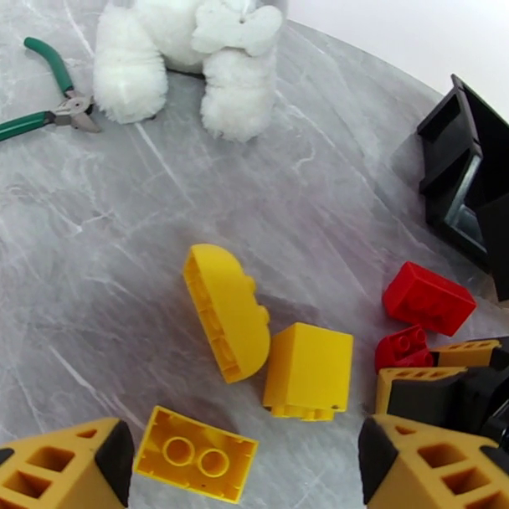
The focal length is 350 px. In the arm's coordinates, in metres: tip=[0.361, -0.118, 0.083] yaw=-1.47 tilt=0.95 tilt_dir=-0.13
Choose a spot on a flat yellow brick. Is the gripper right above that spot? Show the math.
Flat yellow brick: at (195, 452)
Spot straight below the gripper: (213, 428)
Error right in the picture: about -0.007 m
Error up in the picture: about -0.011 m
Picture right, in the arm's axes = (cos(yaw), sin(yaw)) = (cos(-1.47), sin(-1.47)) = (0.101, -0.995)
Picture up, in the arm's axes = (-sin(yaw), cos(yaw)) = (0.995, 0.101)
Move = error right * picture right + error up * picture up = -0.007 * (0.101, -0.995) + (-0.011) * (0.995, 0.101) = (-0.012, 0.006) m
Goal = tip + move = (0.361, -0.118) + (-0.012, 0.006) = (0.349, -0.112) m
Distance to move = sqrt((-0.012)^2 + 0.006^2) = 0.013 m
Lined up (within 0.02 m)? 0.013 < 0.02, so yes
